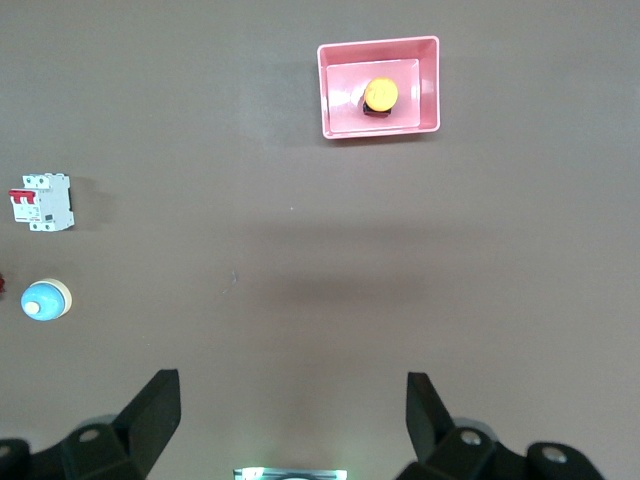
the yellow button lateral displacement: right 8.4 centimeters
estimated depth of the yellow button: 45.7 centimeters
